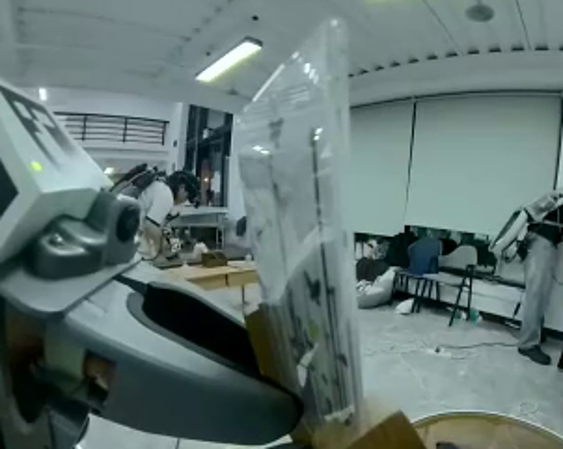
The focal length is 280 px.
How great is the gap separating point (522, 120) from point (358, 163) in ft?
7.12

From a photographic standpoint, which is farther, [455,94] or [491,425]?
[455,94]

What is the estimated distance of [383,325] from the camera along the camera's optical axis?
227.4cm

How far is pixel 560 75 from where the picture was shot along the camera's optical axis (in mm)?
1806

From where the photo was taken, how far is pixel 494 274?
2.38m

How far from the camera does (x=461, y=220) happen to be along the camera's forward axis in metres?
2.73

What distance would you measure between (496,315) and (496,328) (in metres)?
0.22

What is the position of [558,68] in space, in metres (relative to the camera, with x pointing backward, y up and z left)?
(-1.814, 1.745, -2.361)

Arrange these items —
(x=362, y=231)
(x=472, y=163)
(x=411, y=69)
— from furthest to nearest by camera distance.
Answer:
(x=362, y=231) > (x=411, y=69) > (x=472, y=163)

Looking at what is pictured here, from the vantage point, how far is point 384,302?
9.592 ft

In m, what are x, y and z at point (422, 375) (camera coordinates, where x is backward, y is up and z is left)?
(-1.385, -0.904, -0.820)

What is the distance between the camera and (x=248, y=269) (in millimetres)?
2624

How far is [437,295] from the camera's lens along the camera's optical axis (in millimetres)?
2729

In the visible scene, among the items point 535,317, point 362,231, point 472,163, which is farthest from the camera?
point 362,231

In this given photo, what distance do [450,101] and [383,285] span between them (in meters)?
2.32

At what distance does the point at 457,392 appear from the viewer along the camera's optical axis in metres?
1.15

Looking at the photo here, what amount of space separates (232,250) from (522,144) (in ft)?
15.25

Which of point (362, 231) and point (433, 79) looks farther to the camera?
point (362, 231)

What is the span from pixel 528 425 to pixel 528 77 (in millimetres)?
3155

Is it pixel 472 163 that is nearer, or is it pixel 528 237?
pixel 528 237

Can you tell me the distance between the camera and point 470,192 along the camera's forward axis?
2660mm

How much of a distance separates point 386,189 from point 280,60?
2113 mm

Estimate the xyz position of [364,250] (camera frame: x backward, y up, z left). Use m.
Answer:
(-3.644, -0.320, -1.076)
